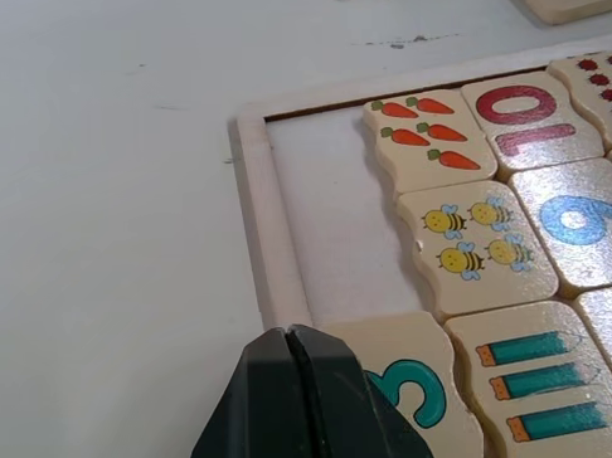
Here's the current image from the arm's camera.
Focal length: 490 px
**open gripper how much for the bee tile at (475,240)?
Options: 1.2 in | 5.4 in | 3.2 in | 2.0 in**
1.2 in

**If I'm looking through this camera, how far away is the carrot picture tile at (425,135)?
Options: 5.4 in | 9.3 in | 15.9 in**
5.4 in

